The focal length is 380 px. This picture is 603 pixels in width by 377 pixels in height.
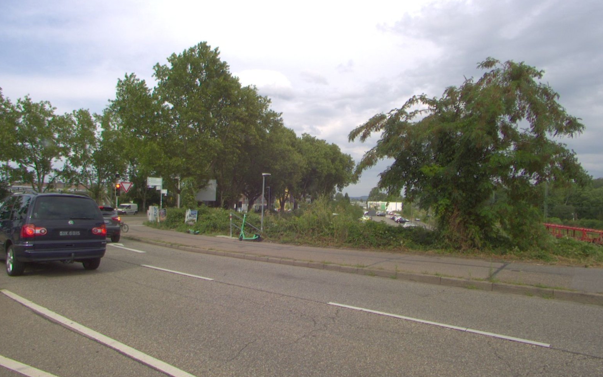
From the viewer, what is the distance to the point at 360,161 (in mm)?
12885

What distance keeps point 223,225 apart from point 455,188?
12661 mm

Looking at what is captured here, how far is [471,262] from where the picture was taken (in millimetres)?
10522

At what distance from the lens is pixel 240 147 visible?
4774 centimetres

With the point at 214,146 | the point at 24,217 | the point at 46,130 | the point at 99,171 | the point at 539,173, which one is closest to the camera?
the point at 24,217

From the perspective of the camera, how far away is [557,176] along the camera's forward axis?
10.7m

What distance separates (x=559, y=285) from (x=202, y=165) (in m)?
41.6

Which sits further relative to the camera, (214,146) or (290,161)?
(290,161)

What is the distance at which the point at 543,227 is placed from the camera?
1142cm

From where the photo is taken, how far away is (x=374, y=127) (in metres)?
14.8

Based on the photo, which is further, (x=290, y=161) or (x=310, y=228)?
(x=290, y=161)

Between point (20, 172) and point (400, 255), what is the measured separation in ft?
190

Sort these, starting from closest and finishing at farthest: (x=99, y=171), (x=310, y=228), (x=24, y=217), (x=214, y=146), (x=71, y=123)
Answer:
(x=24, y=217), (x=310, y=228), (x=214, y=146), (x=71, y=123), (x=99, y=171)

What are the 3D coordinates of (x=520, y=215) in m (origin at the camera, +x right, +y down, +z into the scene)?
(6.54, 0.78, 11.77)

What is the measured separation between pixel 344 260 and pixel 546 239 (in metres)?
5.85

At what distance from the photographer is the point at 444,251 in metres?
12.2

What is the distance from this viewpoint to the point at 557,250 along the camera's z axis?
10839 mm

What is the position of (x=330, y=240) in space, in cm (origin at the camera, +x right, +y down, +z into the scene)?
(114, 196, 1494)

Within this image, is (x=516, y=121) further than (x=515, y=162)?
Yes

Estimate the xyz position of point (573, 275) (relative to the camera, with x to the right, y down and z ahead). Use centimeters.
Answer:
(595, 185, 863)

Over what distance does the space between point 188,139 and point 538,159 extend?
48233mm

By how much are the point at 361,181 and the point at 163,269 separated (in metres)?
7.11

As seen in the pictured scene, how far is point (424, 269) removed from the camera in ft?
30.6
